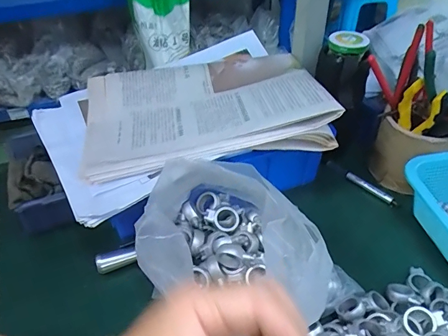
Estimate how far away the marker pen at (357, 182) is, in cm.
52.7
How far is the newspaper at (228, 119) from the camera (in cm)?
47.5
